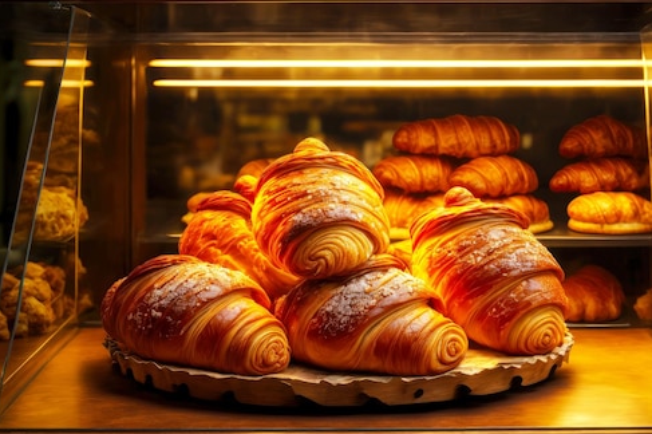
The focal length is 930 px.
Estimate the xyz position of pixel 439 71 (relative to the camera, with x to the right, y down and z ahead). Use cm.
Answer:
(25, -32, 206)

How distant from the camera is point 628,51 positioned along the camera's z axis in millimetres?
1897

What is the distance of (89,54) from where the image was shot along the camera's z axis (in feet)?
6.17

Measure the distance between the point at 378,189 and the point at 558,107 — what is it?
0.54 m

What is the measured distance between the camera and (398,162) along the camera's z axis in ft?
7.03

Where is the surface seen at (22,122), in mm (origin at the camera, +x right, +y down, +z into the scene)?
(-606, -188, 1883)

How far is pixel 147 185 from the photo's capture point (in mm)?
2194

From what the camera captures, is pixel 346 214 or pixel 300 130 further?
pixel 300 130

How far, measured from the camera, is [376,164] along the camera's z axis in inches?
84.5

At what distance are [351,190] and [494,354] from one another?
41 cm

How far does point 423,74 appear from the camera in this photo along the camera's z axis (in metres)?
2.08

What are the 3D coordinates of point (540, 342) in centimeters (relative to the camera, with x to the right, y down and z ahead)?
(40, 23, 170)

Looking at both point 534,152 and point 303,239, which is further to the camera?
point 534,152

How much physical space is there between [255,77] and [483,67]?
1.66 ft

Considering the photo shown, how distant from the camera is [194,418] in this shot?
61.8 inches

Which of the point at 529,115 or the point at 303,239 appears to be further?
the point at 529,115

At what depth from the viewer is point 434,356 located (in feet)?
5.14

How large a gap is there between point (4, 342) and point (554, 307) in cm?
101

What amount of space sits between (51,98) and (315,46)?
576mm

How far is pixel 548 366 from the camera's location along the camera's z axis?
170 centimetres

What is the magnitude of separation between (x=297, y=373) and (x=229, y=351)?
0.13m
